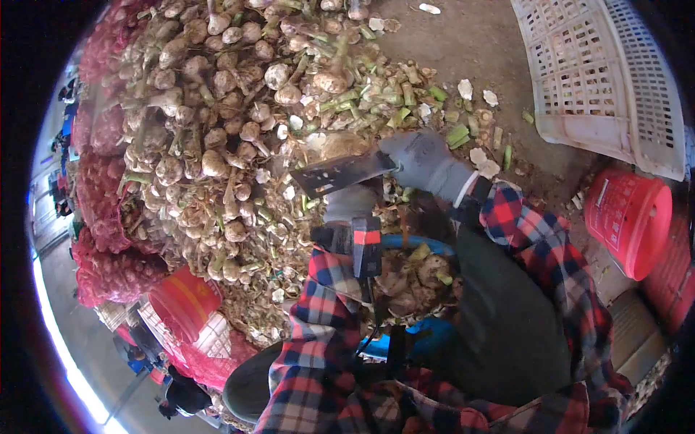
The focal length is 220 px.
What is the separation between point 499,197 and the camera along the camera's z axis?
0.237 metres

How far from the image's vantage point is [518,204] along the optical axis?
226 mm

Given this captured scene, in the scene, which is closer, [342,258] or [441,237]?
[342,258]

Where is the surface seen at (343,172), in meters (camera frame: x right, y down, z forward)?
(-0.029, -0.054, 0.257)

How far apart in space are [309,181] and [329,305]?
0.149 metres

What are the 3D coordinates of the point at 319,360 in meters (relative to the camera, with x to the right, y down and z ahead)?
(-0.052, 0.154, 0.201)

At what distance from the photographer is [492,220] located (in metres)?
0.245

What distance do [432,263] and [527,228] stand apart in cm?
18.2

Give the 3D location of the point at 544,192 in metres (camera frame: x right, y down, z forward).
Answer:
(0.425, -0.061, 0.406)

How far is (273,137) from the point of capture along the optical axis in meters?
0.454

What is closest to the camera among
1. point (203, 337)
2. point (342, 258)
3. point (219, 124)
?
point (342, 258)

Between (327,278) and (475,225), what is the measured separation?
0.209 m

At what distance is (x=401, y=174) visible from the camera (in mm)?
285

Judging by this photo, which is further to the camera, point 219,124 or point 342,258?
point 219,124

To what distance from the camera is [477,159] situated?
0.400 metres

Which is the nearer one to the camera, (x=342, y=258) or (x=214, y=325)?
(x=342, y=258)

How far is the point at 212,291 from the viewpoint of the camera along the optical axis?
651 mm

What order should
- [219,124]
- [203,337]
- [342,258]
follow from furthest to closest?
[203,337] > [219,124] > [342,258]

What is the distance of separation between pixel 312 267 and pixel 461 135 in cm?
36.2

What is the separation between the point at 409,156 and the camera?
256mm

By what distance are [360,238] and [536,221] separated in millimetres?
213

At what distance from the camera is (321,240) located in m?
0.276

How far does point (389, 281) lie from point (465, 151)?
0.957 feet
